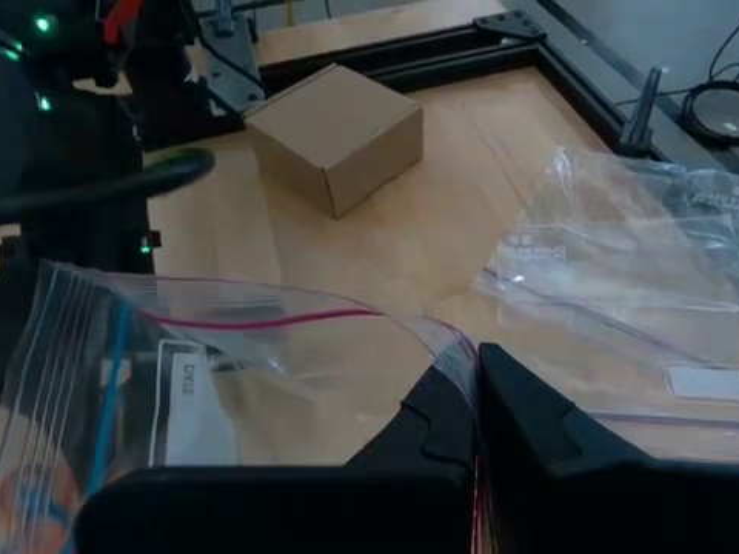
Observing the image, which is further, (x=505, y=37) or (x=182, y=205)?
(x=505, y=37)

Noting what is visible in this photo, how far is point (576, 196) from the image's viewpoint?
1.264 feet

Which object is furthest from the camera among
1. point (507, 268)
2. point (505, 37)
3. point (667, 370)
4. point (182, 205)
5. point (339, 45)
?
point (339, 45)

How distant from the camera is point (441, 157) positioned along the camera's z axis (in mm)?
440

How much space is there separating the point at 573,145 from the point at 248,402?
341mm

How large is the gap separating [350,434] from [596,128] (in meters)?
0.344

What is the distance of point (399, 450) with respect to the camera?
62 millimetres

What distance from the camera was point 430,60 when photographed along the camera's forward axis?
1.682ft

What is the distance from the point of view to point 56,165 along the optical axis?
0.673 ft

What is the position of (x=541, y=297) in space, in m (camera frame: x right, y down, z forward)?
(0.119, 0.014, 0.336)

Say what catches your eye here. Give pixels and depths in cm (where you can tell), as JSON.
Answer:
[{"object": "small cardboard box", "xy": [336, 136], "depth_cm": 39.0}, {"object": "clear zip bag", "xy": [217, 377]}]

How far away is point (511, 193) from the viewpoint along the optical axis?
404mm

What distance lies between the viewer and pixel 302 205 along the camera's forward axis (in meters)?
0.422

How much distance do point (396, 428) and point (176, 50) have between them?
0.459 m

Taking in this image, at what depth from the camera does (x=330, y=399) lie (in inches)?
12.30

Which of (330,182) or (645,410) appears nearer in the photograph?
(645,410)

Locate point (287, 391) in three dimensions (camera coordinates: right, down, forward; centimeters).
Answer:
(-5.1, 7.2, 31.9)

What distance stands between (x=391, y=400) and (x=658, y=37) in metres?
2.180
